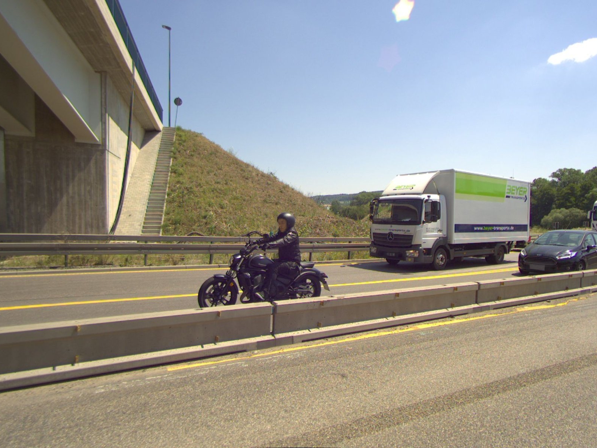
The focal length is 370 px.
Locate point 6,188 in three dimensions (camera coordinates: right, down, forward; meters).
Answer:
(-10.68, -1.25, 13.59)

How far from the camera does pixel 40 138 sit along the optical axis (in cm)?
1405

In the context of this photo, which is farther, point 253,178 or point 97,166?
point 253,178

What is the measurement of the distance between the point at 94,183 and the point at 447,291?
46.4 feet

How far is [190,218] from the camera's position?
17682 mm

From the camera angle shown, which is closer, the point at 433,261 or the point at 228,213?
the point at 433,261

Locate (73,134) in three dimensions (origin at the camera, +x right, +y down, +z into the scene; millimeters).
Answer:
(-8747, -3342, 14422)

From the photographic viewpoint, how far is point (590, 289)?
8.64m

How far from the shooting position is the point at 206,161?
23.1 metres

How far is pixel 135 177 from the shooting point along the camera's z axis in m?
19.9

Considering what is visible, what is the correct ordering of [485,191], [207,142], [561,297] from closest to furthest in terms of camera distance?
[561,297] → [485,191] → [207,142]

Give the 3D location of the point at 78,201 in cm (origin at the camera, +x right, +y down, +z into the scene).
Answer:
(-874, -85, 1470)

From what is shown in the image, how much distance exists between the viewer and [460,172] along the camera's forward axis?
13.1 meters

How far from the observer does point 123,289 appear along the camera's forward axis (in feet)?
23.8

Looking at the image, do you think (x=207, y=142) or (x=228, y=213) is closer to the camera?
(x=228, y=213)

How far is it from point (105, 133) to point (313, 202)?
523 inches

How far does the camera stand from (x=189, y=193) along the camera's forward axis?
1932cm

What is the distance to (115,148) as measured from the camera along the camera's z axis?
17063 mm

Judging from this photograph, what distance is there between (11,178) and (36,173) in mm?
798

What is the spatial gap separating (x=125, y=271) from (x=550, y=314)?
30.9 ft

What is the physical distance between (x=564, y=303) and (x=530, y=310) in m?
1.37

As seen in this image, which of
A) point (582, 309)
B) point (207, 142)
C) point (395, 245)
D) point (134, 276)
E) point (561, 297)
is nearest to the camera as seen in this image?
point (582, 309)

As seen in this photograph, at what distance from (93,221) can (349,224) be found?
44.0 feet
